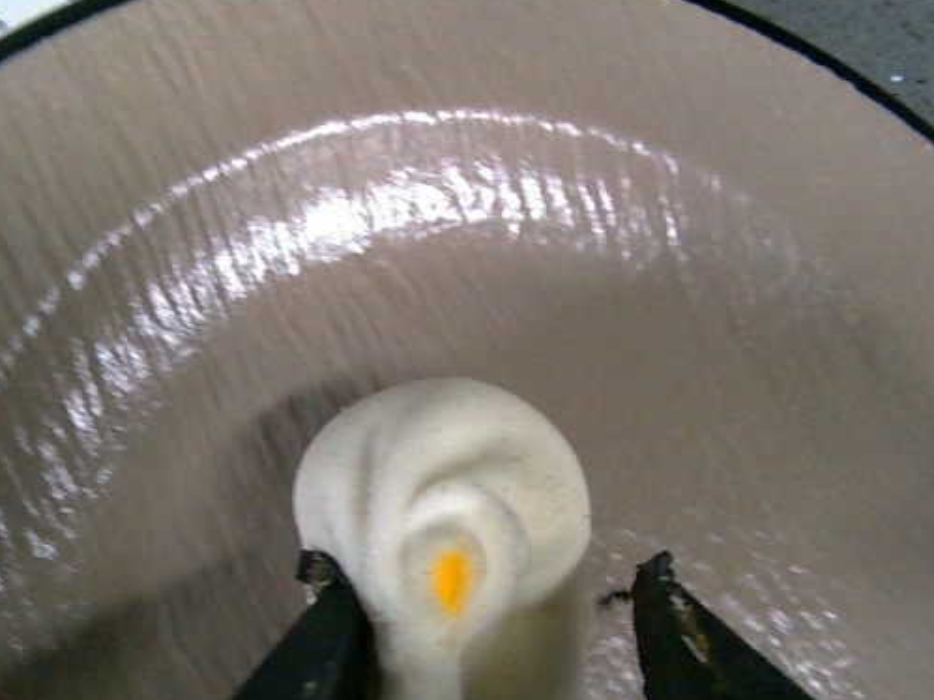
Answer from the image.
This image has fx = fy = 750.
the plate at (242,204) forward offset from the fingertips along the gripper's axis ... 2 in
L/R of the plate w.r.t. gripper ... left
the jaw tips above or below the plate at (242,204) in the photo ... below
